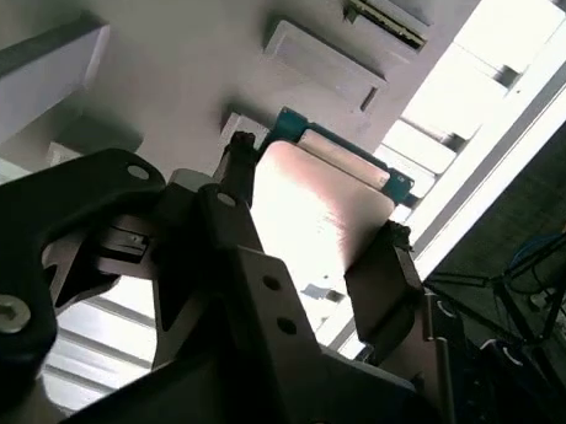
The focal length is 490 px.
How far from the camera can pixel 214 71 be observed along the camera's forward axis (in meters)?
0.24

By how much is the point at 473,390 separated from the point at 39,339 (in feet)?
0.24

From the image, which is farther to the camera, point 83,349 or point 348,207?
point 83,349

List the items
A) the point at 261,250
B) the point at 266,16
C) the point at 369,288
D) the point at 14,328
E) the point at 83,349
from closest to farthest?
the point at 14,328 < the point at 261,250 < the point at 369,288 < the point at 266,16 < the point at 83,349

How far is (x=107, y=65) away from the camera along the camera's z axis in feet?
0.78

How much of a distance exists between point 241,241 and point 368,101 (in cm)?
15.5

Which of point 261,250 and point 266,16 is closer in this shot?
point 261,250

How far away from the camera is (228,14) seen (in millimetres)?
226

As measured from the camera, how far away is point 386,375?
0.09 metres

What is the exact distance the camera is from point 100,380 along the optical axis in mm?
353

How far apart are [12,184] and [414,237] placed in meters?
0.24

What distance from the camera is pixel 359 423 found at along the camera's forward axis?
67 mm

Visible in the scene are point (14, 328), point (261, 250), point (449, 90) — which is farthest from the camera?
point (449, 90)

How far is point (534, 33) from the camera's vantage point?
0.773 feet

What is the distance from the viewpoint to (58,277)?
0.289 feet

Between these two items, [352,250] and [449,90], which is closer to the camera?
[352,250]

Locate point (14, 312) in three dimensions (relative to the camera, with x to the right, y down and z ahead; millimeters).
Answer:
(-35, 13, 63)

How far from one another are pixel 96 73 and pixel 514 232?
1.25m

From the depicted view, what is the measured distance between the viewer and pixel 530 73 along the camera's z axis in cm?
24.5

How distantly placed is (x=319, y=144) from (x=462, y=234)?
0.18 meters

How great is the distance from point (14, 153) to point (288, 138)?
0.632 ft

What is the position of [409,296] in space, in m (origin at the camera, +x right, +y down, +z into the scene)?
(0.033, 0.022, 0.126)

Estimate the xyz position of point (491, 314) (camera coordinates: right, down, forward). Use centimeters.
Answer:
(55.6, 27.3, 129.2)
